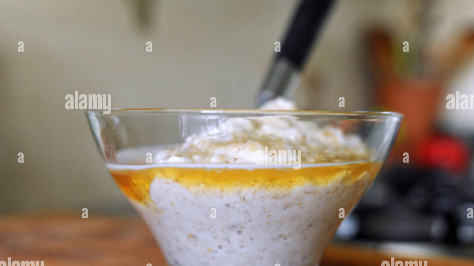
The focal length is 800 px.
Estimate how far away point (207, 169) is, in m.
0.31
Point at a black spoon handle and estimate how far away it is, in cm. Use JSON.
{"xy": [298, 39], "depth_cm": 38.6}
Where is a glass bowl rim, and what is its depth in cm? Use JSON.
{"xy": [245, 112], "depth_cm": 30.5}
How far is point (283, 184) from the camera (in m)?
0.32
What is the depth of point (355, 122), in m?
0.33
